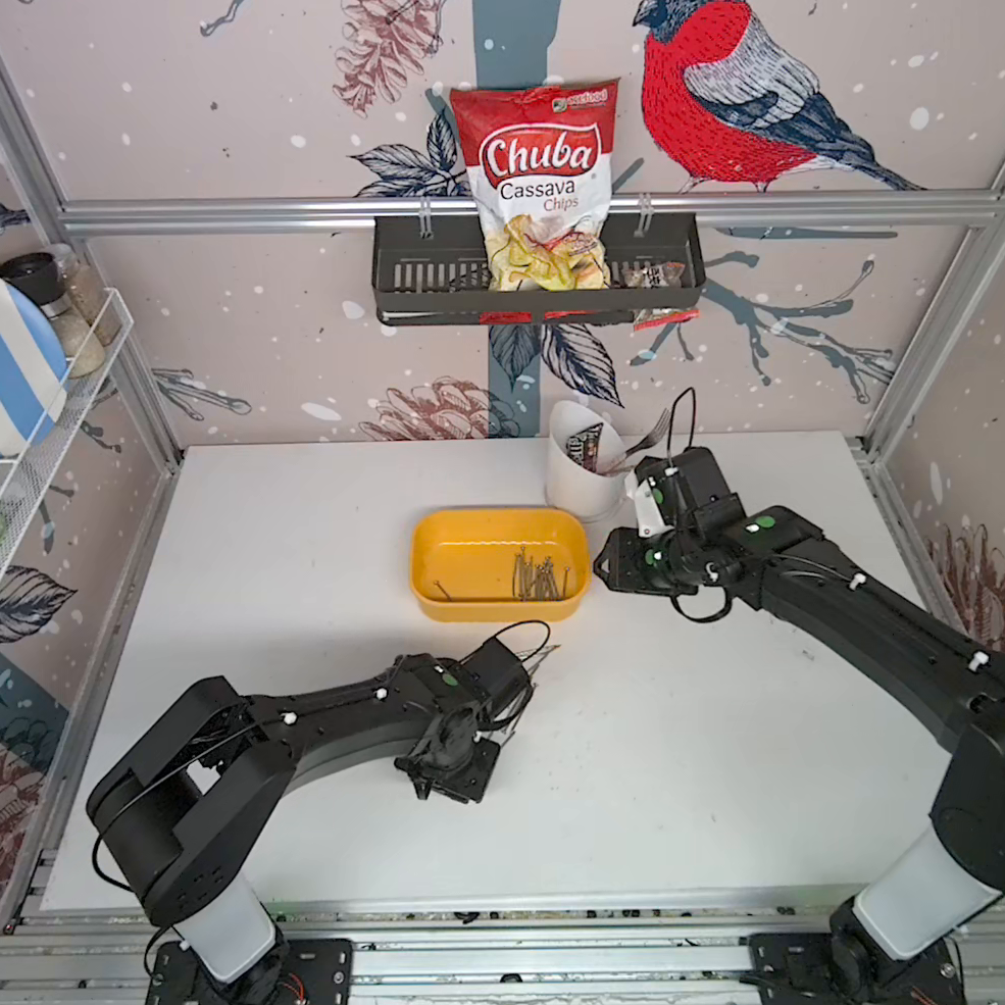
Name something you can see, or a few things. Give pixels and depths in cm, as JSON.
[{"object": "yellow plastic storage box", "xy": [470, 566], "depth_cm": 107.9}, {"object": "red Chuba chips bag", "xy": [539, 154], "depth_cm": 81.3}, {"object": "dark lid spice jar", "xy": [39, 275], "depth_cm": 80.9}, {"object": "white cutlery holder cup", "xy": [586, 476], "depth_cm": 102.6}]
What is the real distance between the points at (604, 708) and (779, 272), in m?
0.66
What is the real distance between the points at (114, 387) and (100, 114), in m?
0.39
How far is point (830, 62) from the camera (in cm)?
85.2
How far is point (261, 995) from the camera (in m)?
0.68
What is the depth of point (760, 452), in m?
1.24
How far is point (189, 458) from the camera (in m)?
1.24
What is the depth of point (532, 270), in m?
0.88
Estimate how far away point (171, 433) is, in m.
1.24
